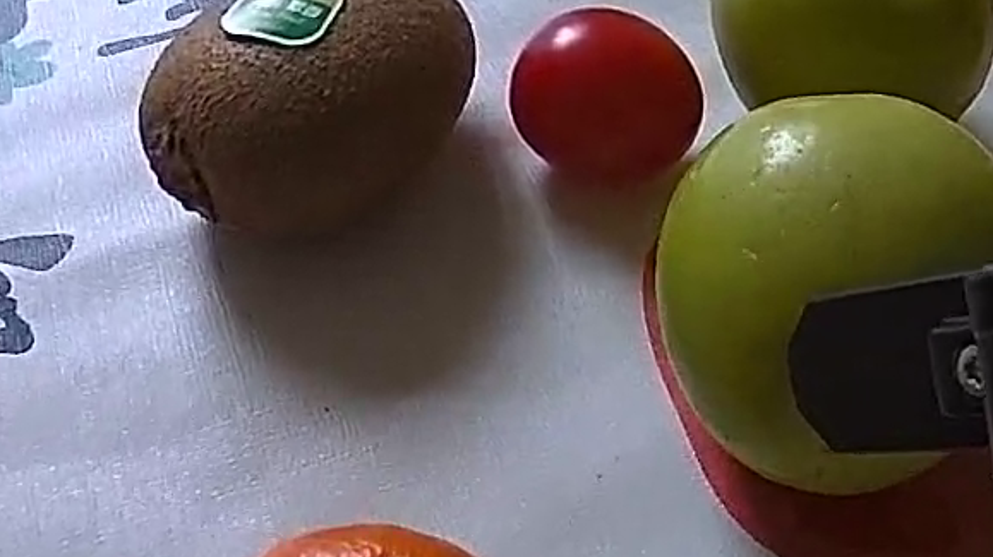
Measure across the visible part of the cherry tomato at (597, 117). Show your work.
Physical size ≈ 3.0 cm
Opposite edges: (576, 177), (635, 16)
Size in pixels = √((635 - 576)² + (177 - 16)²) = 171 px
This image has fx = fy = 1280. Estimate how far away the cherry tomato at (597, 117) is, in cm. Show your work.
Distance from the camera = focal length × physical size / size in pixels = 1280 × 3.0 / 171 = 22.5 cm
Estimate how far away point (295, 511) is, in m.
0.187
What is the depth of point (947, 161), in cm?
15.3
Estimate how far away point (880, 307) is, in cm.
12.7
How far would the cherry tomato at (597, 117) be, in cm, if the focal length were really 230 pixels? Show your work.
Distance from the camera = focal length × physical size / size in pixels = 230 × 3.0 / 171 = 4.0 cm
